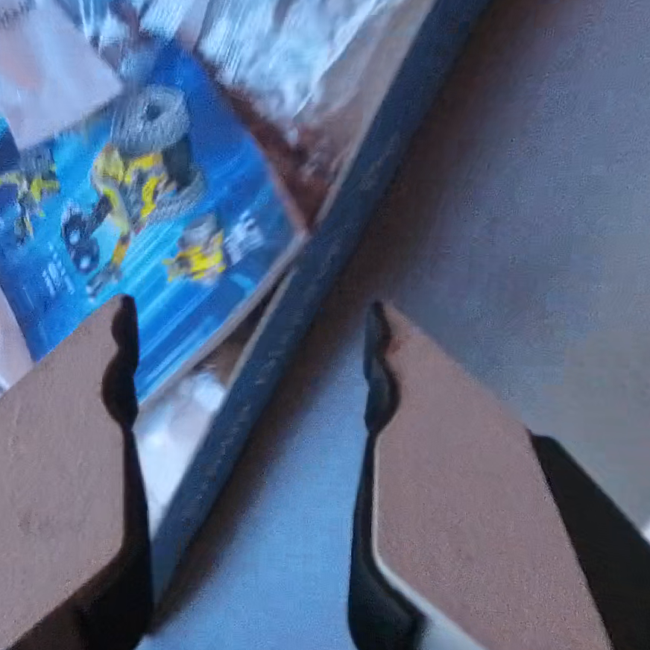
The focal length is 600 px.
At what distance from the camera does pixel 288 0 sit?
0.204 m

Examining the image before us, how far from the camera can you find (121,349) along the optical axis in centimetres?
10.7

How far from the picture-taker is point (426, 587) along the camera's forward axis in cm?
7.0

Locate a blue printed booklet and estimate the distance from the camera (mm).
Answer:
(127, 218), 222 mm

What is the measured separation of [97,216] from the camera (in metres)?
0.229

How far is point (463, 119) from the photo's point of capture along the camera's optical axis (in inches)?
8.44

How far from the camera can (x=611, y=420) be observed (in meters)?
0.198

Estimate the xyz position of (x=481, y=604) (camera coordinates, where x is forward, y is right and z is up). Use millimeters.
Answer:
(69, 17, -32)

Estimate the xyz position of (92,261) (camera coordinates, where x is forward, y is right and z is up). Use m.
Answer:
(0.226, -0.093, 0.024)

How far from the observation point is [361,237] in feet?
0.727

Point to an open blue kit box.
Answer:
(386, 149)

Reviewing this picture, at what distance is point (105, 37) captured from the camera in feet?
0.736
